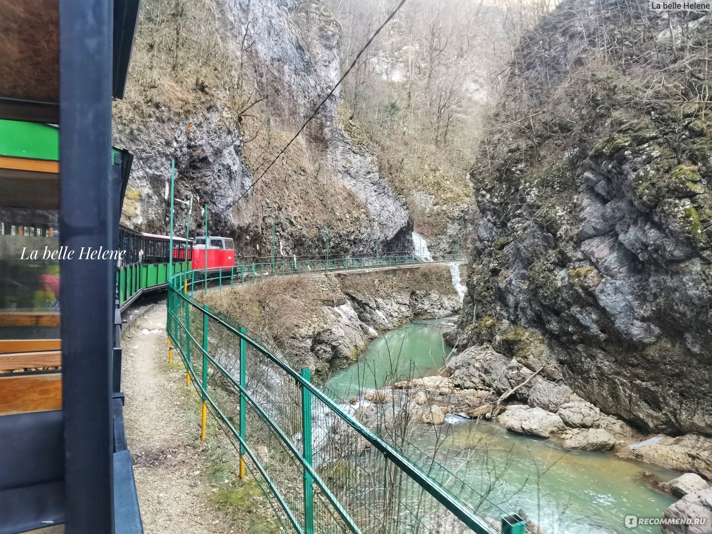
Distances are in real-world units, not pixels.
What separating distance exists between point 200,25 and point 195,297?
87.7 ft

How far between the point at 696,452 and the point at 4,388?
43.3ft

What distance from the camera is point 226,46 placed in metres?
34.8

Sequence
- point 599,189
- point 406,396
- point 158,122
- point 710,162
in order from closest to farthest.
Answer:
point 406,396
point 710,162
point 599,189
point 158,122

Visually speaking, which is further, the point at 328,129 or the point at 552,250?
the point at 328,129

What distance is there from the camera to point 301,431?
3.16m

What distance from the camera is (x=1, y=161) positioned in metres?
1.26

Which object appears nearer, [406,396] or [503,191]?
[406,396]

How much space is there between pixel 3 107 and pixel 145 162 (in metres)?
25.4

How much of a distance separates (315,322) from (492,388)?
9.77 m

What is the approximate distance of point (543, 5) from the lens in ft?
66.0

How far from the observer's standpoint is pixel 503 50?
21953mm

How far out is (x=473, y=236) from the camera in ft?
99.9

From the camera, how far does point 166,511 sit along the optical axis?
411 cm

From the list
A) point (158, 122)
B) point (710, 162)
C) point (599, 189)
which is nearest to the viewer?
point (710, 162)

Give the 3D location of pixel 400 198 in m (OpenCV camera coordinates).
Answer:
(5.47, -8.36, 51.16)

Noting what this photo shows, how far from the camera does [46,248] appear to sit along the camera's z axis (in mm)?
1199

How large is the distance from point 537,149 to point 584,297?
7.66 m

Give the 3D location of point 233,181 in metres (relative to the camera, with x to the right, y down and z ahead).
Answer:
(-8.51, -5.95, 29.03)

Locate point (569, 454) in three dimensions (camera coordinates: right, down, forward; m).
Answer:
(5.34, 4.68, 10.45)

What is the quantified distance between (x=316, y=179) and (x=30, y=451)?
4052 centimetres

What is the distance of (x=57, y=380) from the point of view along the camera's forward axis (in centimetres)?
116

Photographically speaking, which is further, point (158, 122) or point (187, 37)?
point (187, 37)
